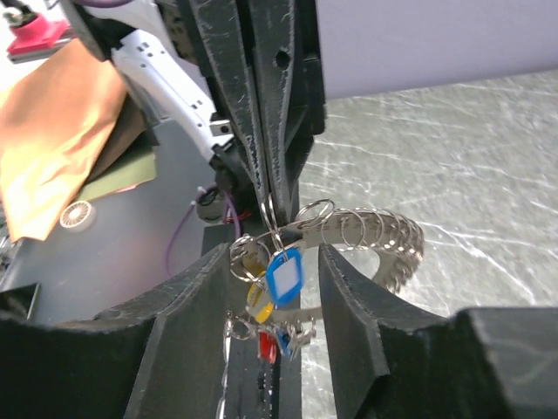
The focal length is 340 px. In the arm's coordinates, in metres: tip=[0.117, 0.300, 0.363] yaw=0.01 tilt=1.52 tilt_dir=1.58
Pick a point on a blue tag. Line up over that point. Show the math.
Blue tag: at (283, 274)
Where the gripper would land: (283, 277)
Gap right in the picture ≈ 0.000 m
Gap up in the picture ≈ 0.002 m
Picture right, in the arm's axes = (cos(yaw), sin(yaw)) = (cos(0.01), sin(0.01)) = (1.000, 0.010)
Picture up, in the arm's axes = (-sin(yaw), cos(yaw)) = (-0.010, 1.000)
Move = gap right × picture right + gap up × picture up = 0.000 × (1.000, 0.010) + 0.002 × (-0.010, 1.000) = (0.000, 0.002) m
New position = tip + move = (0.117, 0.300) + (0.000, 0.002) = (0.117, 0.302) m
Length of the move = √(0.000² + 0.002²) = 0.002 m
Already lined up (within 0.02 m)? 0.002 < 0.02, so yes
